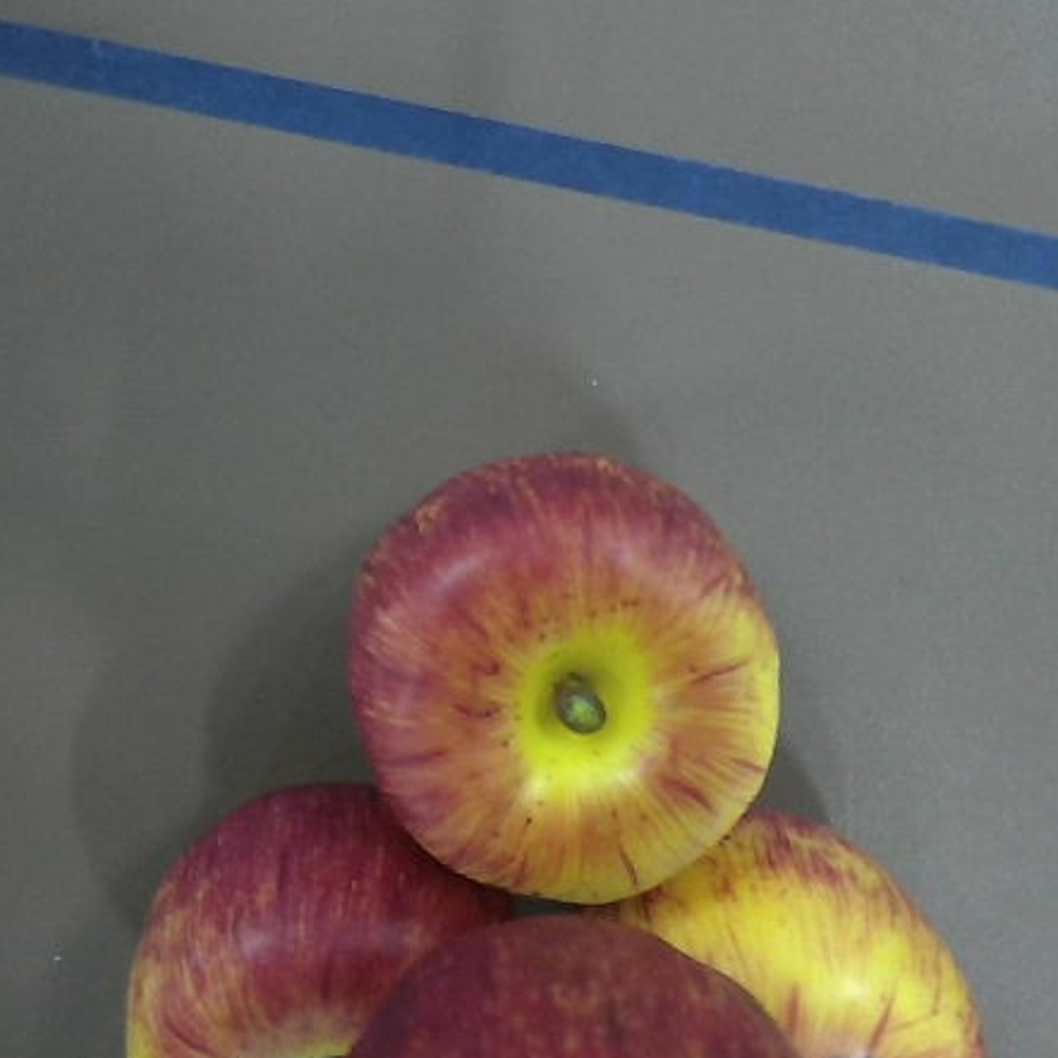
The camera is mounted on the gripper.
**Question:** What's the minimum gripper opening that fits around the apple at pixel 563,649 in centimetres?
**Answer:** 6.4 centimeters

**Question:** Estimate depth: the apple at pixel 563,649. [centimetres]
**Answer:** 16.2 centimeters

